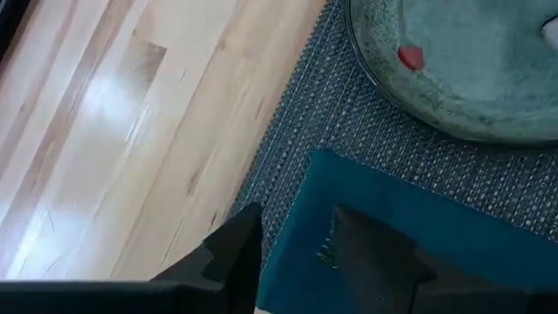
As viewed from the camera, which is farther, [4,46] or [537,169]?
[4,46]

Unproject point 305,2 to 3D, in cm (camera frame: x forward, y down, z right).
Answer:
(26.9, -13.1, 2.2)

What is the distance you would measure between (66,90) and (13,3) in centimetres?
12.7

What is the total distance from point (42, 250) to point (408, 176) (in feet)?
1.076

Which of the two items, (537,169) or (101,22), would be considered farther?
(101,22)

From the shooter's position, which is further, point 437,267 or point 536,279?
point 536,279

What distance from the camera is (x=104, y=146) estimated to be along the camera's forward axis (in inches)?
11.49

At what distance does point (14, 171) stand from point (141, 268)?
18.0 centimetres

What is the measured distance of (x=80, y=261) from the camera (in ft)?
0.909

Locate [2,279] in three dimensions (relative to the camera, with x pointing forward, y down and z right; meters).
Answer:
(0.294, 0.118, -0.268)

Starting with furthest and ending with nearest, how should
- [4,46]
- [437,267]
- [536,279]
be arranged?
[4,46]
[536,279]
[437,267]

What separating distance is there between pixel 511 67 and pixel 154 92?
275 millimetres

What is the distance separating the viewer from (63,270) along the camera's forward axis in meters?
0.280

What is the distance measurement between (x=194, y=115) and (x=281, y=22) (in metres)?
0.110

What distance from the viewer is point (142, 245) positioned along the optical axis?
266 millimetres

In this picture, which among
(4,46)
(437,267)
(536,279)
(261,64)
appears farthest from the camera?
(4,46)

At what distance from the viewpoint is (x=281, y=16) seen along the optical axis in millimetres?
272

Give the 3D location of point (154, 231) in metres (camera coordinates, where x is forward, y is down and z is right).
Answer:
(0.266, 0.063, -0.106)

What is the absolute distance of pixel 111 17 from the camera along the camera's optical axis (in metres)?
0.315

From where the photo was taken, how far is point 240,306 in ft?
0.226

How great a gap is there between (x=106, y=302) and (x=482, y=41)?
0.814 ft

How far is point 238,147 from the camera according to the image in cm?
26.1

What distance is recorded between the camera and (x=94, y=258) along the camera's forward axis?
0.275 meters
